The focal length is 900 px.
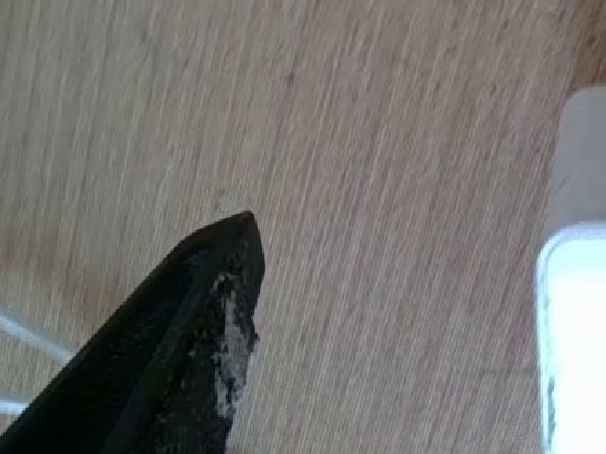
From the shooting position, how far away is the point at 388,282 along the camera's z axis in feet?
0.55

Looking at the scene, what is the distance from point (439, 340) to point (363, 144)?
0.04 metres

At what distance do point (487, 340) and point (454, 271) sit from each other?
15mm

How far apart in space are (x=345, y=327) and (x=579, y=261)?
0.09 m

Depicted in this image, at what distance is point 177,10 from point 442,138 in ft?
0.16

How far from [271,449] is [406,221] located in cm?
5.9

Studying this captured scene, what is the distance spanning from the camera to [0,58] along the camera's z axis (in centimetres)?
18.0

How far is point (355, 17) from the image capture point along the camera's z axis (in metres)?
0.15

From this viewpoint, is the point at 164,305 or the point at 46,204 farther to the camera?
the point at 46,204

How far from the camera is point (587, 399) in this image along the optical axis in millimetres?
102

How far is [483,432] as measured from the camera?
174mm

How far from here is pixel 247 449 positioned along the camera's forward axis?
19.2cm

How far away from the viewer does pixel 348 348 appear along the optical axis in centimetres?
17.6

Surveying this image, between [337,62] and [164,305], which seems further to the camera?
[337,62]

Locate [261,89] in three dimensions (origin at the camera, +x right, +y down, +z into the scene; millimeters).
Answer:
(-6, -24, 165)

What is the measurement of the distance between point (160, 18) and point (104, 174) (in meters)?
0.03

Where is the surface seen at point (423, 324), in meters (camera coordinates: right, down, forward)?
(0.023, 0.018, 0.169)

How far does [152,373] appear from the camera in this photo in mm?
91

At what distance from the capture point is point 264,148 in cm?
16.8

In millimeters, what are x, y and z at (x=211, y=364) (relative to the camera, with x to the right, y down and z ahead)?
(-9, 15, 103)

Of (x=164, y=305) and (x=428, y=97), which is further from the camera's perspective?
(x=428, y=97)
